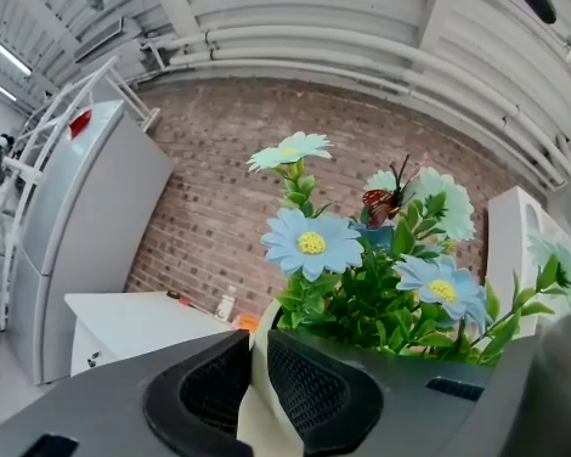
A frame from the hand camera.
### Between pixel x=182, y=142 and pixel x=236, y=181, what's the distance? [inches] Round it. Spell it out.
Twenty-three inches

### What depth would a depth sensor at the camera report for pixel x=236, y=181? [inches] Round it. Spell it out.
Forty-one inches

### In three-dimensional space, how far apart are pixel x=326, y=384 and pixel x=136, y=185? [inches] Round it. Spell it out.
Forty-three inches

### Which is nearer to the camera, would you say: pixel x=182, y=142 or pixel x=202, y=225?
Pixel x=202, y=225

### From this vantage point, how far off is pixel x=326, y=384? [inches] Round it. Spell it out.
Two inches

